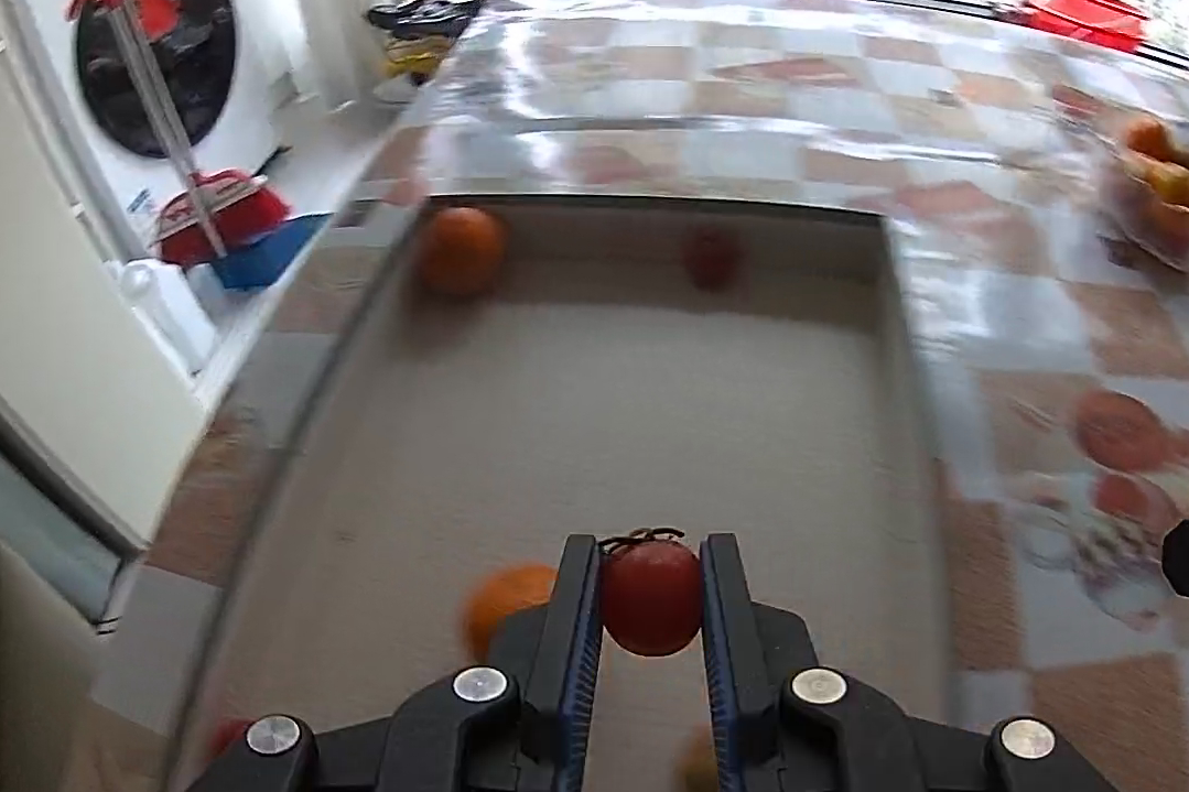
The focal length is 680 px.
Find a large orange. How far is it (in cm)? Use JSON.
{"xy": [466, 242], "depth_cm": 27.5}
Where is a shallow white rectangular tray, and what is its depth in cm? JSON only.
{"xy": [601, 397], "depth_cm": 25.5}
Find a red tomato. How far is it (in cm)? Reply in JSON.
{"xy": [649, 605], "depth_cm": 11.2}
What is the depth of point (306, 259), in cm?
32.5
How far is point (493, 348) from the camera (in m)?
0.273
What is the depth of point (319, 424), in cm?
22.2
